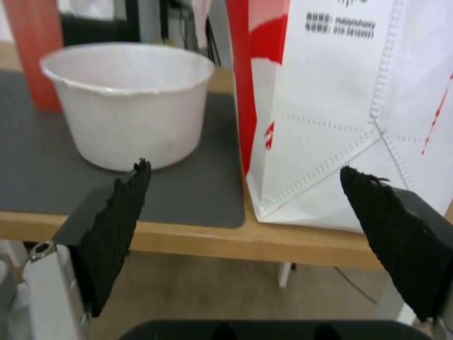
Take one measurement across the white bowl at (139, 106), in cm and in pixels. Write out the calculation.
Actual size ≈ 18.0 cm
Edge pixels: (62, 106), (205, 106)
Size in the image = 205 - 62 = 143 px
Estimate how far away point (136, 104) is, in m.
0.256
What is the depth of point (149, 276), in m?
1.112
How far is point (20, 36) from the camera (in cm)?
37.0
